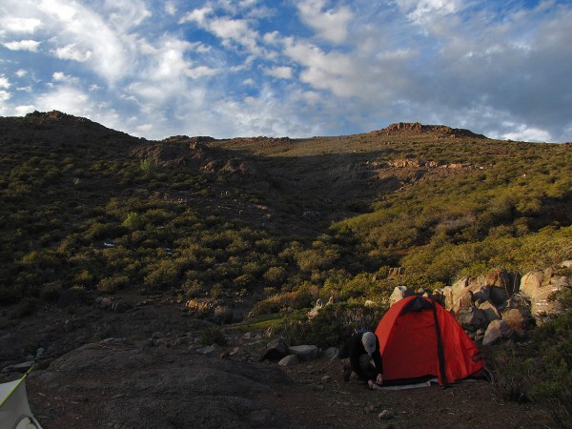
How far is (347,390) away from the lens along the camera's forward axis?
6.38 meters

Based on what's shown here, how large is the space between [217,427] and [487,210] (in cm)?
1880

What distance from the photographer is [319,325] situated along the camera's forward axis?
8.86 metres

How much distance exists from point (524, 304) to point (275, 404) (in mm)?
5354

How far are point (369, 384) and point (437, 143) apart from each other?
48.2m

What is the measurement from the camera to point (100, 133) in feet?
125

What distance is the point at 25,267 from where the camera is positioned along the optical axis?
540 inches

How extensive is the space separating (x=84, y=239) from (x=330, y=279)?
10.1 m

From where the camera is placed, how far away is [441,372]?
253 inches

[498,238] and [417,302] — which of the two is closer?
[417,302]

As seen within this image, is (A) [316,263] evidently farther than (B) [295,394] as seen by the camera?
Yes

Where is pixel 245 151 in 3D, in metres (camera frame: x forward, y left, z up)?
(59.03, 5.70, 8.91)

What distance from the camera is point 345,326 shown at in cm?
865

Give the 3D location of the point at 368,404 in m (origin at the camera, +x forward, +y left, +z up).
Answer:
(5.70, -1.12, -2.58)

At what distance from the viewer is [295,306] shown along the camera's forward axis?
1196 cm

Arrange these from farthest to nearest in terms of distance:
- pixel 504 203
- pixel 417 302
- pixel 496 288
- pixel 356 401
1. pixel 504 203
2. pixel 496 288
3. pixel 417 302
4. pixel 356 401

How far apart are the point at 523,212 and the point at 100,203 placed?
2102 centimetres

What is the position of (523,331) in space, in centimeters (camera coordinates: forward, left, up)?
(725, -411, -202)

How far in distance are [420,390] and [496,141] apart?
54.2 meters

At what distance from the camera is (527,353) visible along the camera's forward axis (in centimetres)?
654

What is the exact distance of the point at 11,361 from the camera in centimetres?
889

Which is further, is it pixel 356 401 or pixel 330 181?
pixel 330 181

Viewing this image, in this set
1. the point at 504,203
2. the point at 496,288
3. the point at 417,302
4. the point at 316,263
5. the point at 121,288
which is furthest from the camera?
the point at 504,203
